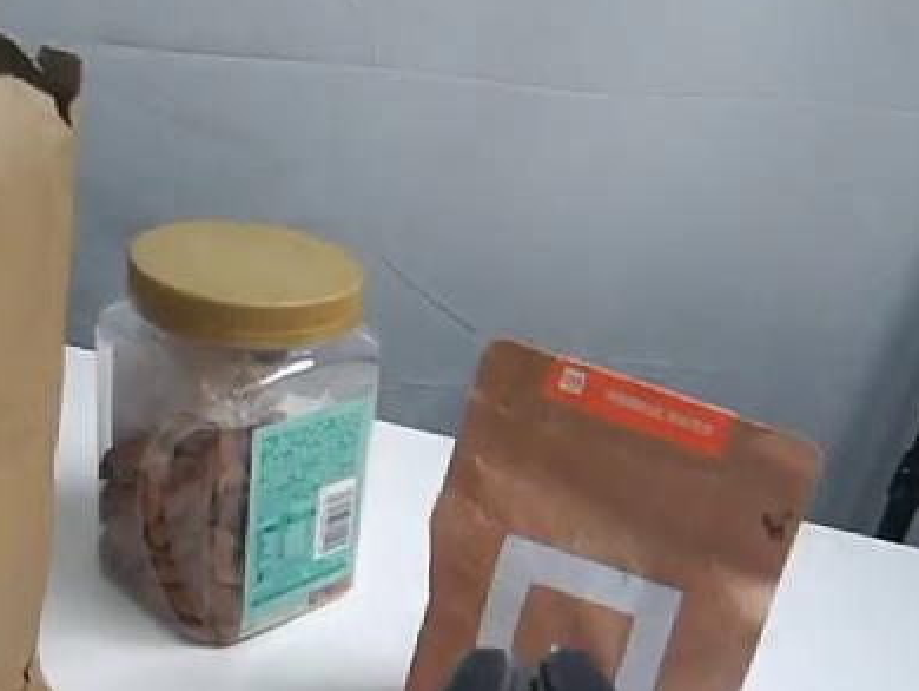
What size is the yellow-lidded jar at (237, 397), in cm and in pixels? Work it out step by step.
Physical size ≈ 18.7 cm
Opposite edges: (237, 222), (237, 640)
Apparent size = 640 − 222 = 418 px
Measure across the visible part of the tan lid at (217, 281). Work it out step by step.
Physical size ≈ 9.2 cm
Opposite edges: (128, 273), (360, 295)
Apparent size = √((360 − 128)² + (295 − 273)²) = 233 px
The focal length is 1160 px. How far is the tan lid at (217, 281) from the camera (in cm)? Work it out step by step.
Distance from the camera = focal length × physical size / apparent size = 1160 × 9.2 / 233 = 45.8 cm
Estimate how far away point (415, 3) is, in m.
0.882
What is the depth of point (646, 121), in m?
0.882
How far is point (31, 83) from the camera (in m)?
0.335
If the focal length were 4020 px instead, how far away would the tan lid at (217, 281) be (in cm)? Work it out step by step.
Distance from the camera = focal length × physical size / apparent size = 4020 × 9.2 / 233 = 158.7 cm
